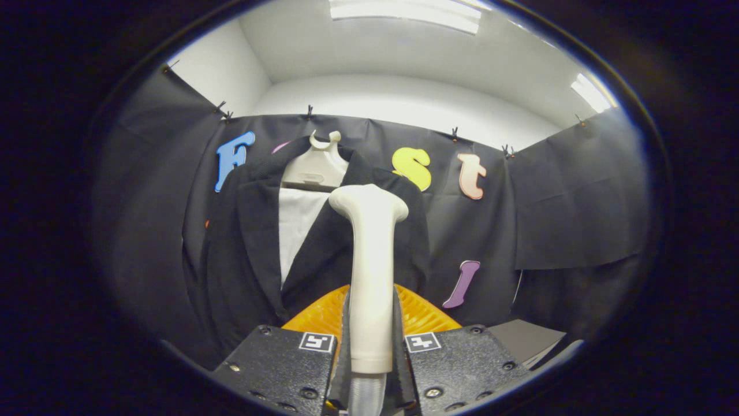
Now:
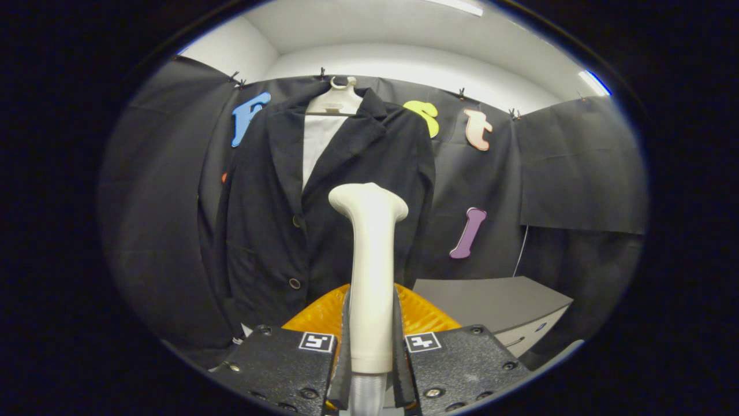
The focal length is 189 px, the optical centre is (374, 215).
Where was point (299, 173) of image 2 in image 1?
[276, 268]
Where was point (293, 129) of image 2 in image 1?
[266, 209]
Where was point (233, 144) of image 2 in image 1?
[216, 189]
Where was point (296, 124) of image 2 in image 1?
[268, 203]
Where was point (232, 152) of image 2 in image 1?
[214, 198]
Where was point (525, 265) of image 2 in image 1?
[519, 309]
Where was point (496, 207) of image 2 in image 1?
[490, 256]
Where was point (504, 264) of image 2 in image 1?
[497, 310]
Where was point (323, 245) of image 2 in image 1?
hidden
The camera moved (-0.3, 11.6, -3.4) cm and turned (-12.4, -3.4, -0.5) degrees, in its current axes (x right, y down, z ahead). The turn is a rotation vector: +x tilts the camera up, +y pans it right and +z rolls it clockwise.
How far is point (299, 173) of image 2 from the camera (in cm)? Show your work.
Match in image 1: (276, 268)
Lens distortion: too large to triangulate
Estimated depth ≈ 29.6 cm
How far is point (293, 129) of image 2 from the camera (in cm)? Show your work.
Match in image 1: (266, 209)
Lens distortion: too large to triangulate
Estimated depth ≈ 29.9 cm
